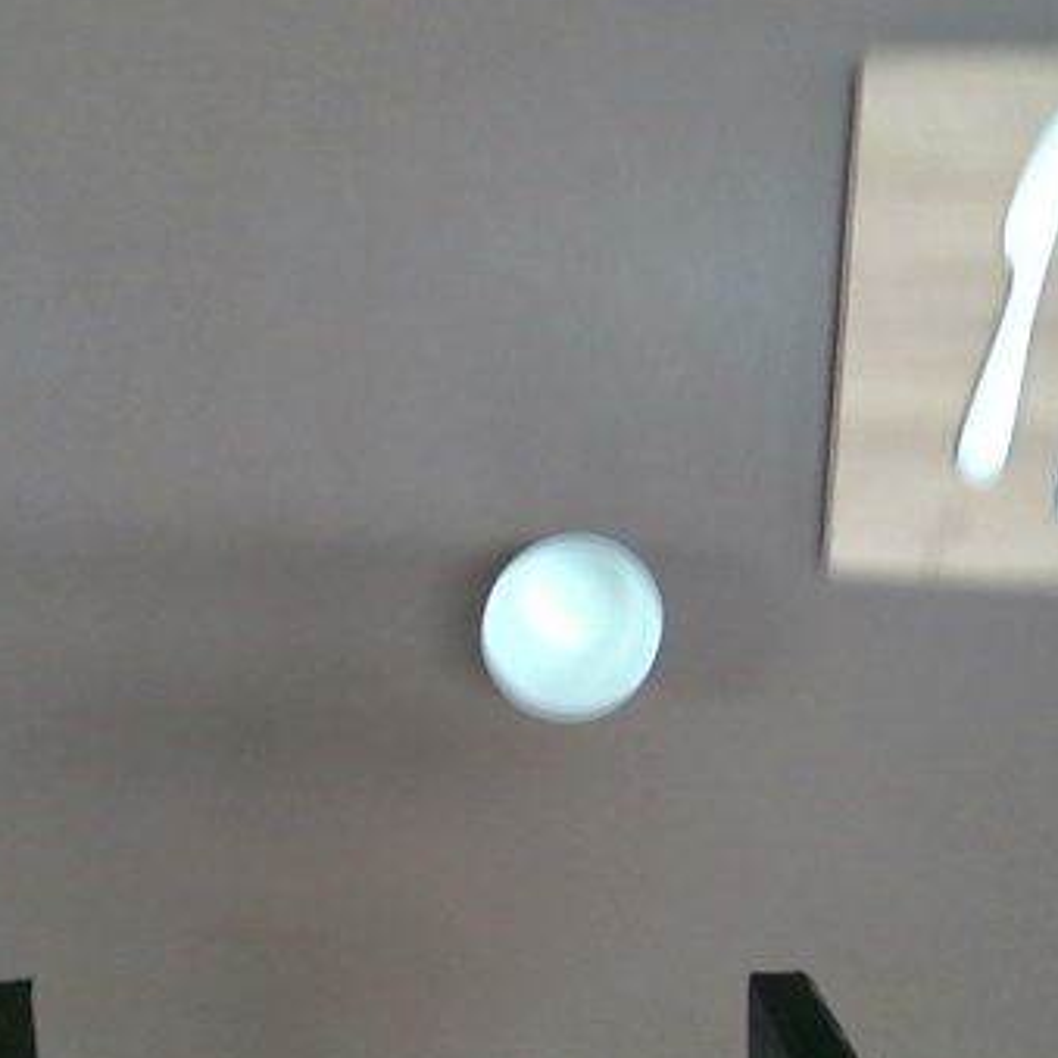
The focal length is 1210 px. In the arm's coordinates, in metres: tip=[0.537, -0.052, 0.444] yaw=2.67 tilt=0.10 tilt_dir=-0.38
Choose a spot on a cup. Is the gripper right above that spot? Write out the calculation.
Cup: pixel (575, 622)
Where the gripper would land: (531, 574)
Error right in the picture ≈ 0.021 m
Error up in the picture ≈ -0.022 m
Picture right, in the arm's axes = (cos(yaw), sin(yaw)) = (cos(2.67), sin(2.67)) = (-0.891, 0.454)
Picture up, in the arm's axes = (-sin(yaw), cos(yaw)) = (-0.454, -0.891)
Move = error right × picture right + error up × picture up = 0.021 × (-0.891, 0.454) + (-0.022) × (-0.454, -0.891) = (-0.009, 0.029) m
Goal = tip + move = (0.537, -0.052) + (-0.009, 0.029) = (0.528, -0.023) m
Distance to move = √((-0.009)² + 0.029²) = 0.030 m
Lined up (within 0.02 m)? 0.030 ≥ 0.02, so no
